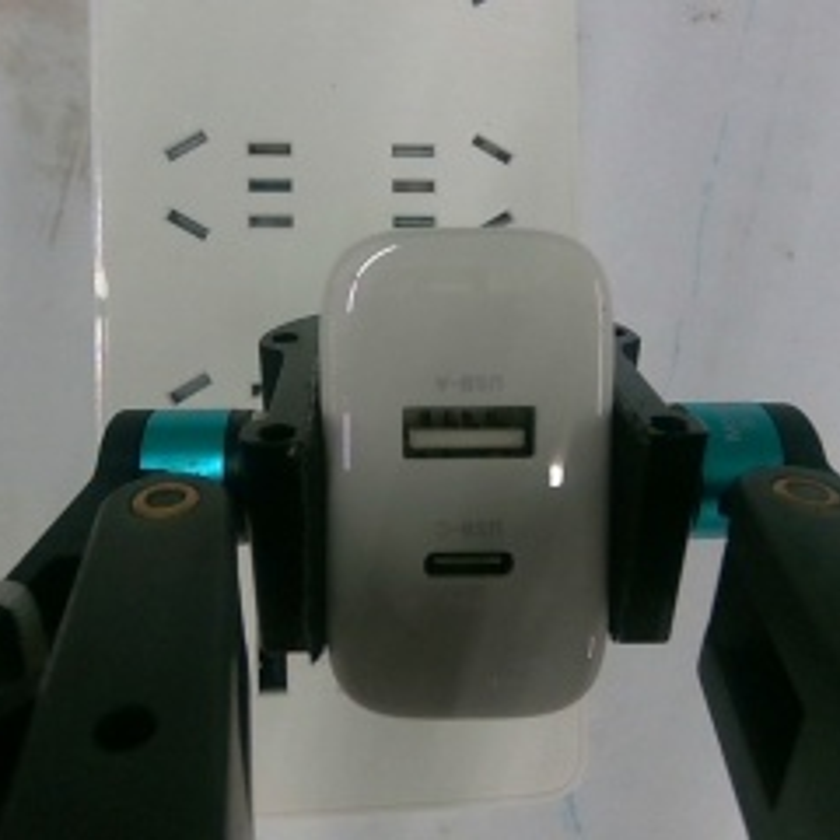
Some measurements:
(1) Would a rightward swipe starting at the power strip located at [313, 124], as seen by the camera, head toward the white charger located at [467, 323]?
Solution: Yes.
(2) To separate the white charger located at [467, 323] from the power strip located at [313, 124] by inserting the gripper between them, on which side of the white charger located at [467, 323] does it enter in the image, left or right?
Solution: Left.
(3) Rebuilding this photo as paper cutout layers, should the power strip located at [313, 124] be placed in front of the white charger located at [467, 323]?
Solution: No.
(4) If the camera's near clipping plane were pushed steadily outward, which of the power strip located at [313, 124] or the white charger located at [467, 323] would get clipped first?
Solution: The white charger.
